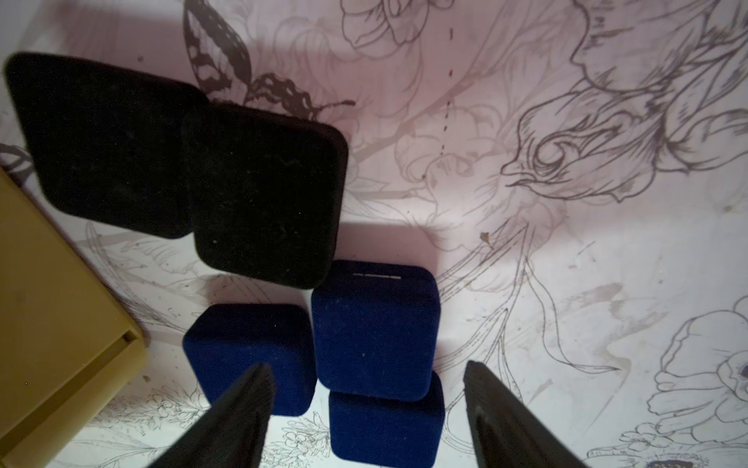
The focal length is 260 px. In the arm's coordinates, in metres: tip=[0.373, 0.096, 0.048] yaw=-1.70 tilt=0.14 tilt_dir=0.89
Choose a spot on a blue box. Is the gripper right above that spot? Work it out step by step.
Blue box: at (375, 303)
Where the gripper would land: (374, 342)
Offset right in the image ≈ 0.000 m
Offset up in the image ≈ 0.018 m
Image right, in the arm's axes = (cos(yaw), sin(yaw)) = (cos(-1.70), sin(-1.70)) = (-0.129, -0.992)
Image up, in the arm's axes = (-sin(yaw), cos(yaw)) = (0.992, -0.129)
Move = offset right × image right + offset up × image up = 0.000 × (-0.129, -0.992) + 0.018 × (0.992, -0.129) = (0.018, -0.002) m
Goal = tip + move = (0.373, 0.096) + (0.018, -0.002) = (0.391, 0.094) m
Distance to move = √(0.018² + (-0.002)²) = 0.018 m
Lined up (within 0.02 m)? 0.018 < 0.02, so yes
